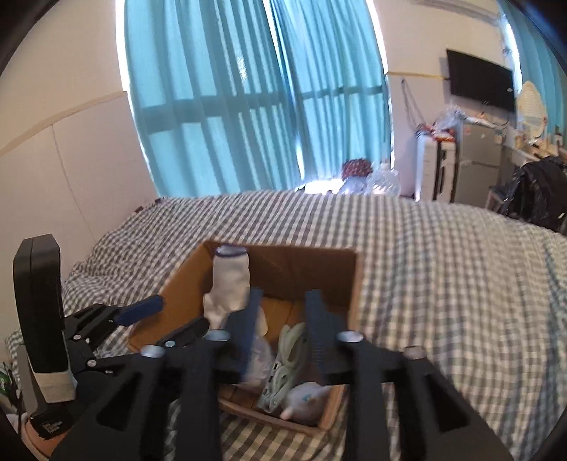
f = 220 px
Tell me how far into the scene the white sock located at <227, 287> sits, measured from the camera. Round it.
Approx. 25 cm.

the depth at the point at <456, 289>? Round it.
Approx. 23 cm.

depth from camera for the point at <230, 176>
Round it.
Approx. 124 cm.

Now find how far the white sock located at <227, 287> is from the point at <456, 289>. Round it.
Approx. 31 cm.

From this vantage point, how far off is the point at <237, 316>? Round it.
Approx. 10 cm.

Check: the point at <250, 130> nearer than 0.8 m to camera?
No.

